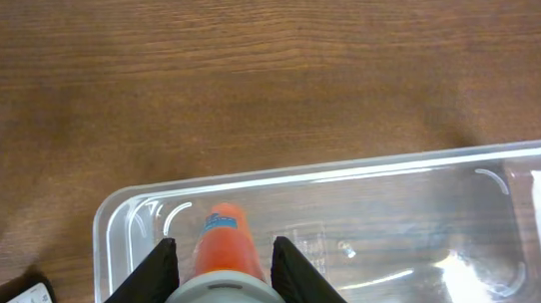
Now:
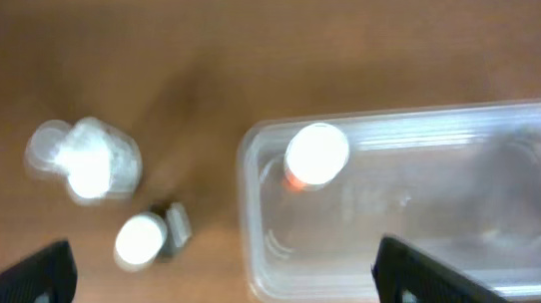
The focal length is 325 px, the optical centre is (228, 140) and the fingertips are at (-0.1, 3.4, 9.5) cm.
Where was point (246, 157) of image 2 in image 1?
[107, 229]
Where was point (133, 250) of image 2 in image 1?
out of view
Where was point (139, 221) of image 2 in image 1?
out of view
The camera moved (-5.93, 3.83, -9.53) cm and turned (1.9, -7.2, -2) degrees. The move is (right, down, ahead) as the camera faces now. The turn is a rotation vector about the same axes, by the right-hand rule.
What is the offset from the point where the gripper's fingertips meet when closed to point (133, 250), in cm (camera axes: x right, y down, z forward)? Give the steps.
Same point in image 1: out of view, so can't triangulate
Depth by eye ~ 23.3 cm
Right of the camera = (x - centre x) * depth / focal length = (133 - 228) * 23.3 / 325 = -6.8 cm
Down from the camera = (y - centre y) * depth / focal length = (250 - 140) * 23.3 / 325 = 7.9 cm
Offset = (right, down, depth) - fingertips = (-6.8, 7.9, 23.3) - (-0.1, 3.4, 9.5) = (-6.7, 4.5, 13.8) cm
Is that point where the fingertips would close? no
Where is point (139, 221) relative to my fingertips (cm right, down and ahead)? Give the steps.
Same point in image 1: out of view, so can't triangulate
Depth by eye ~ 23.7 cm
Right of the camera = (x - centre x) * depth / focal length = (139 - 228) * 23.7 / 325 = -6.5 cm
Down from the camera = (y - centre y) * depth / focal length = (221 - 140) * 23.7 / 325 = 5.9 cm
Offset = (right, down, depth) - fingertips = (-6.5, 5.9, 23.7) - (-0.1, 3.4, 9.5) = (-6.4, 2.5, 14.2) cm
Is that point where the fingertips would close? no
